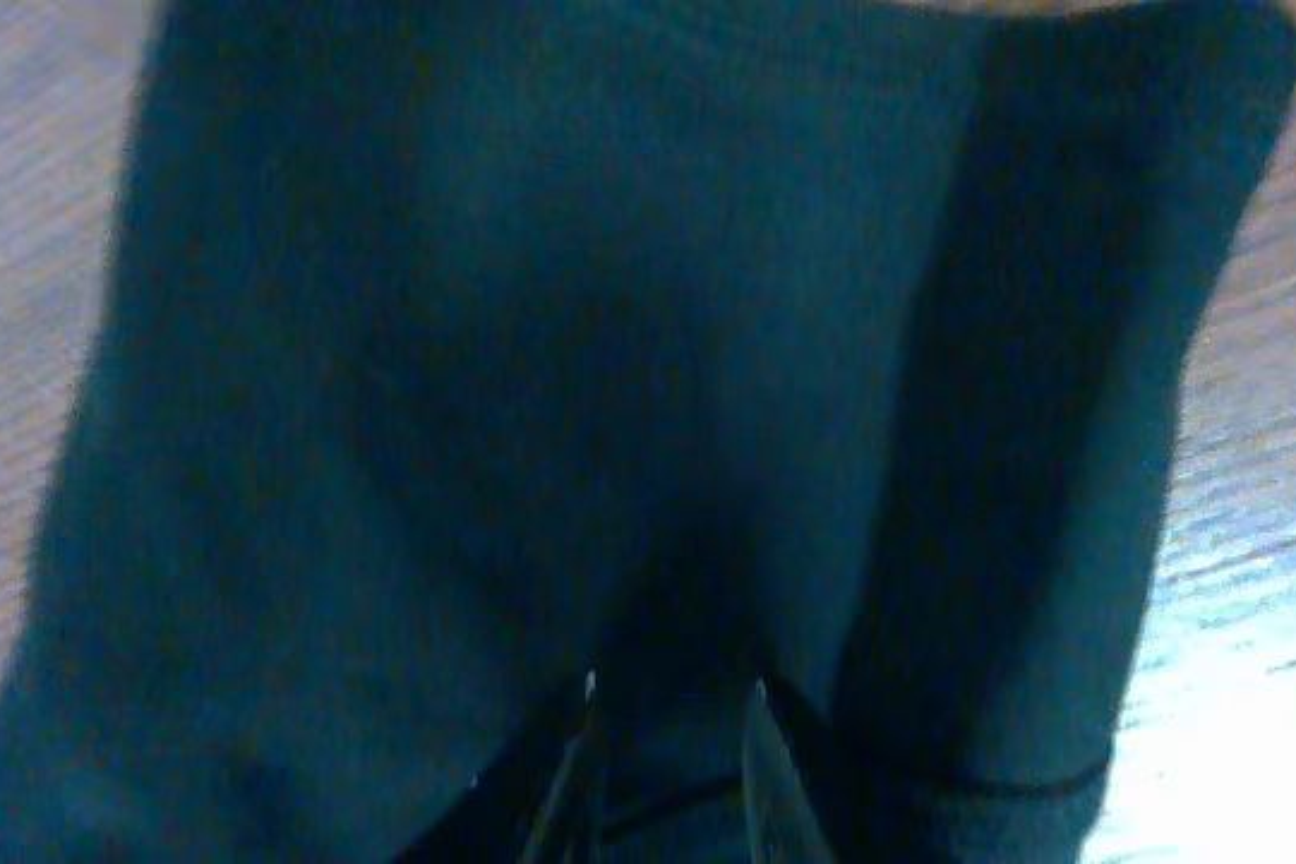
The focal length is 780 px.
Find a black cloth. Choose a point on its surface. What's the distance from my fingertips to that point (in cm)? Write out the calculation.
Where the fingertips would meet: pixel (670, 715), depth ≈ 9.5 cm
Black cloth: pixel (656, 308), depth ≈ 9.5 cm
Forward = object depth - fingertip depth = 9.5 - 9.5 = 0.0 cm
Right of the fingertips ≈ -0.2 cm
Down from the fingertips ≈ -4.9 cm
Distance = √(forward² + right² + down²) = √(0.0² + (-0.2)² + (-4.9)²) = 4.9 cm
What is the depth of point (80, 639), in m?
0.122
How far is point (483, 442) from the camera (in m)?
0.102
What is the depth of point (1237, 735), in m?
0.091
